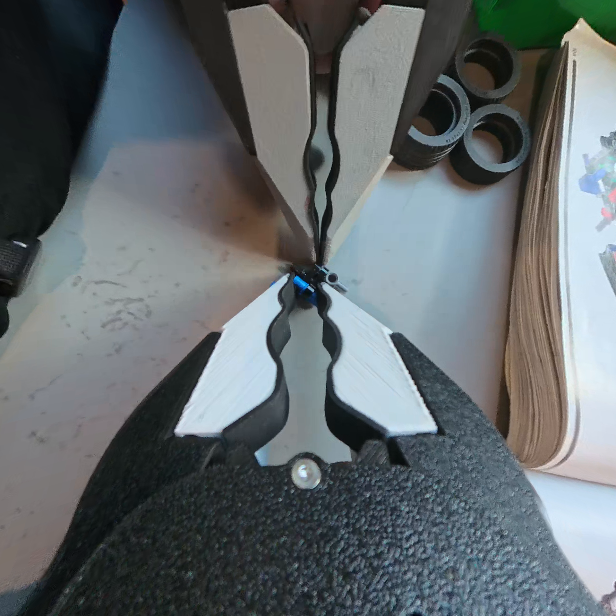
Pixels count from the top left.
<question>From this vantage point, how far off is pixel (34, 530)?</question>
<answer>5.5 inches</answer>
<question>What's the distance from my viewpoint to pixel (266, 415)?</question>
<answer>2.7 inches</answer>
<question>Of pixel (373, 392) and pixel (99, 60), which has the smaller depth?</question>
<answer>pixel (373, 392)</answer>
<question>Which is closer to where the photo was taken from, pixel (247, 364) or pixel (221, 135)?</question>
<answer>pixel (247, 364)</answer>
